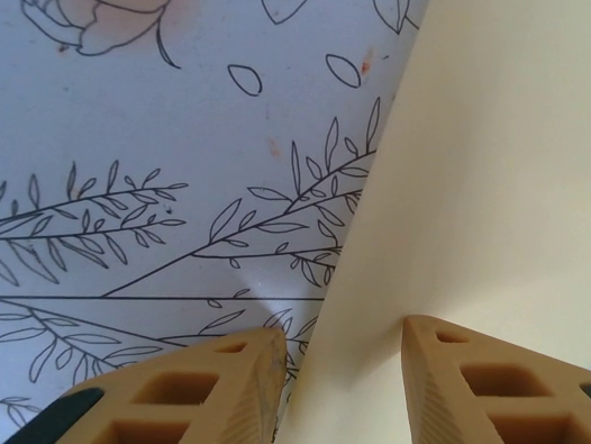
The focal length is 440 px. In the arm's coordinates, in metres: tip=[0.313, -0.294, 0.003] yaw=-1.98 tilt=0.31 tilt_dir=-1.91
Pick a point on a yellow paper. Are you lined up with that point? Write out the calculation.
Yellow paper: pixel (530, 186)
Going straight down, the gripper lands at: (336, 333)
Offset right in the image ≈ 0.045 m
Offset up in the image ≈ 0.028 m
Image right, in the arm's axes = (cos(yaw), sin(yaw)) = (cos(-1.98), sin(-1.98)) = (-0.398, -0.917)
Image up, in the arm's axes = (-sin(yaw), cos(yaw)) = (0.917, -0.398)
Move = offset right × image right + offset up × image up = 0.045 × (-0.398, -0.917) + 0.028 × (0.917, -0.398) = (0.008, -0.052) m
Target = tip + move = (0.313, -0.294) + (0.008, -0.052) = (0.321, -0.346) m
Distance to move = √(0.008² + (-0.052)²) = 0.053 m
Lined up (within 0.02 m)? 0.053 ≥ 0.02, so no
